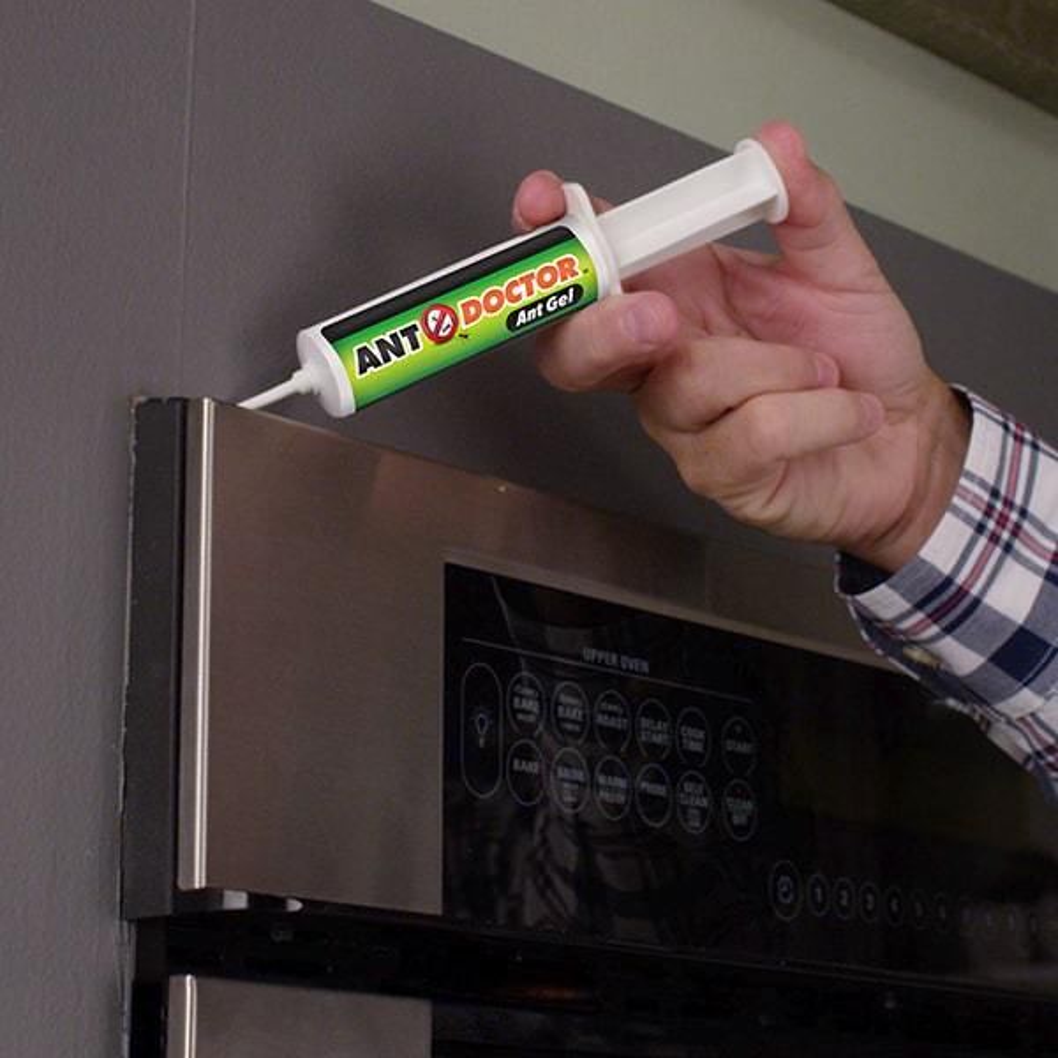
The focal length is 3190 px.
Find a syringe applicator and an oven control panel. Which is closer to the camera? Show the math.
Syringe applicator: pixel (522, 283), depth ≈ 87.2 cm
Oven control panel: pixel (720, 792), depth ≈ 98.0 cm
Compare the depths: 87.2 < 98.0
Answer: syringe applicator
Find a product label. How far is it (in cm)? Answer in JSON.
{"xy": [464, 312], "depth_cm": 86.1}
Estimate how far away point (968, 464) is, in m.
1.024
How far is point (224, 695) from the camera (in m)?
0.843
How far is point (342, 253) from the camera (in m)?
0.930
